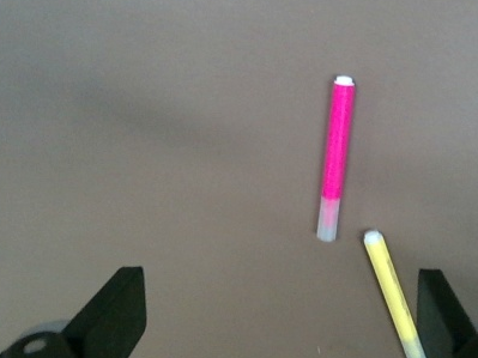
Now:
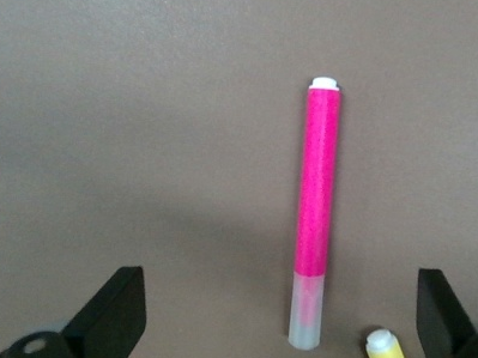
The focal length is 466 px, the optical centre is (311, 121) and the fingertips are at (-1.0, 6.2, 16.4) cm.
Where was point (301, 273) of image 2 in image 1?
[325, 197]
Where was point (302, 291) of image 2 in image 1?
[326, 208]
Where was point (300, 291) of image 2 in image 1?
[324, 208]
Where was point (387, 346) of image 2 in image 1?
[377, 240]
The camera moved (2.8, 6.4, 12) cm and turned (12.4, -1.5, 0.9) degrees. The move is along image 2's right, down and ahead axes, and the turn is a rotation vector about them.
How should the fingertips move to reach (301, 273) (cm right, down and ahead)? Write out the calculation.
In image 1: (325, 197)
Lens distortion: small
With the camera's turn undone = (325, 197) rotated by (-12.4, 1.5, -0.9) degrees = (341, 306)
Disparity in x = 341 − 301 = 40 px
Pixels from centre = 341 − 311 = 30 px
Depth = (focal length × move right − pixels from centre × move ahead) / disparity = (466 × 2.8 − 30 × 12) / 40 = (1304.8 − 360) / 40 = 944.8 / 40 = 23.6 cm
Right of the camera = (x − centre x) × depth / focal length = (301 − 311) × 23.6 / 466 = -0.5 cm
Down from the camera = (y − centre y) × depth / focal length = (273 − 121) × 23.6 / 466 = 7.7 cm
Offset = (right, down, depth) − fingertips = (-0.5, 7.7, 23.6) − (-1.0, 6.2, 16.4) = (0.5, 1.5, 7.2) cm
Would closing now pinch that exact spot? no
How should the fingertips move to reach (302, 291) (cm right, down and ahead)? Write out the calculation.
In image 1: (326, 208)
Lens distortion: small
With the camera's turn undone = (326, 208) rotated by (-12.4, 1.5, -0.9) degrees = (342, 318)
Disparity in x = 342 − 302 = 40 px
Pixels from centre = 342 − 311 = 31 px
Depth = (focal length × move right − pixels from centre × move ahead) / disparity = (466 × 2.8 − 31 × 12) / 40 = (1304.8 − 372) / 40 = 932.8 / 40 = 23.3 cm
Right of the camera = (x − centre x) × depth / focal length = (302 − 311) × 23.3 / 466 = -0.5 cm
Down from the camera = (y − centre y) × depth / focal length = (291 − 121) × 23.3 / 466 = 8.5 cm
Offset = (right, down, depth) − fingertips = (-0.5, 8.5, 23.3) − (-1.0, 6.2, 16.4) = (0.5, 2.3, 6.9) cm
Would closing now pinch that exact spot? no
